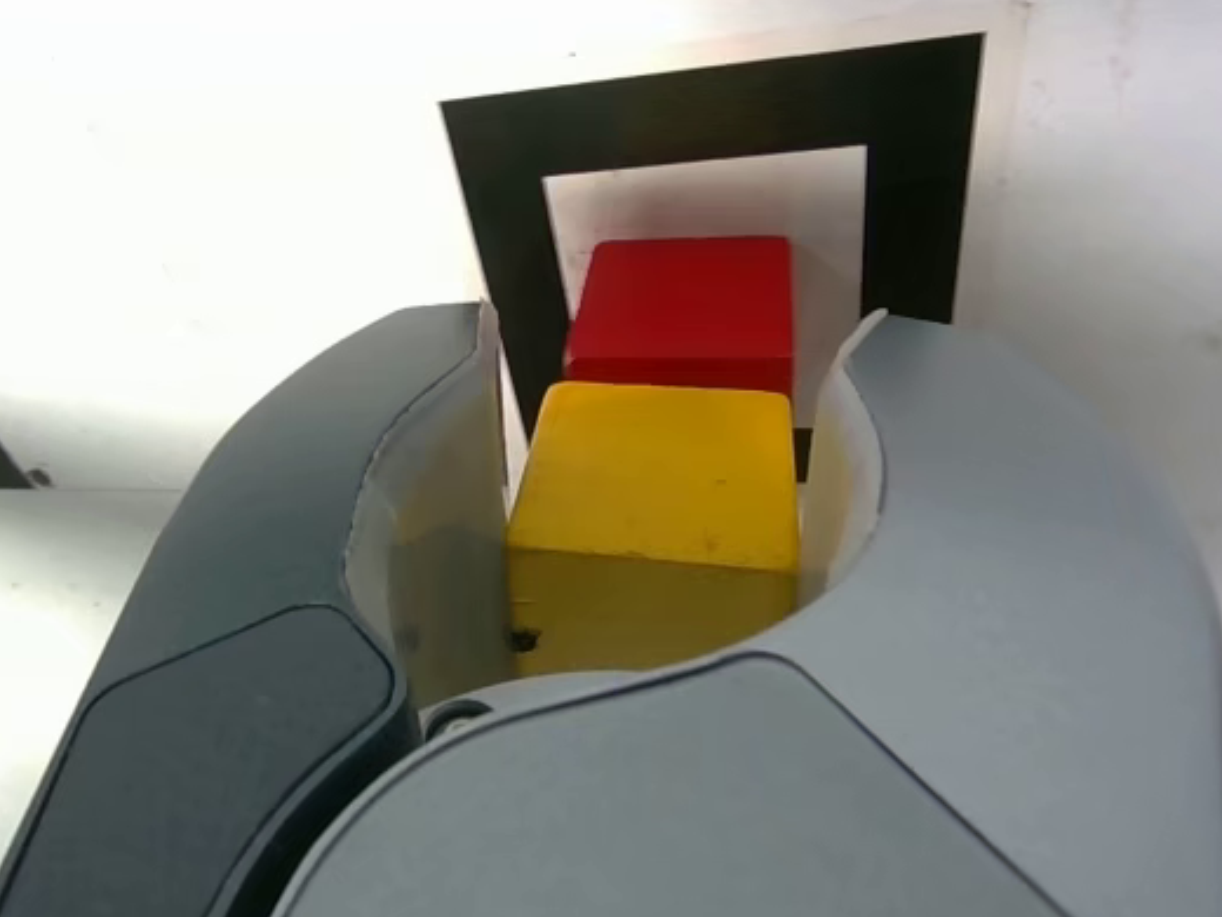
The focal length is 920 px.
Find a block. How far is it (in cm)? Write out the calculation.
Position in the image: (675, 311)
Opposite edges: (581, 302), (792, 317)
Size in the image = sqrt((792 - 581)^2 + (317 - 302)^2) = 212 px
Physical size ≈ 3.9 cm
Depth = focal length * physical size / size in the image = 920 * 3.9 / 212 = 16.9 cm
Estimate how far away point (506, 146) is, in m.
0.184
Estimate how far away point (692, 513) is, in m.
0.125
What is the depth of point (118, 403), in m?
0.261
